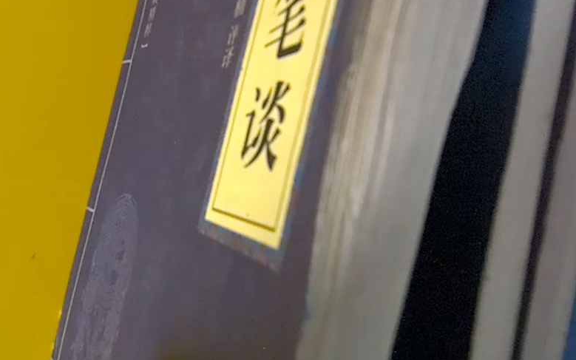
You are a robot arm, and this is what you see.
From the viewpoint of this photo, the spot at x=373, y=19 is 6.9cm away.
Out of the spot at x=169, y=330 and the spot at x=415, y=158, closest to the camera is the spot at x=415, y=158.
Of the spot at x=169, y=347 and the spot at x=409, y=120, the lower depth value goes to the spot at x=409, y=120.
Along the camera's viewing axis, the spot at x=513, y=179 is 8.0cm out.
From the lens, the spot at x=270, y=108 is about 8.7cm away.
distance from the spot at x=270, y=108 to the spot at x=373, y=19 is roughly 2.4cm
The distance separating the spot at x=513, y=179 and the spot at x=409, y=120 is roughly 2.2cm.
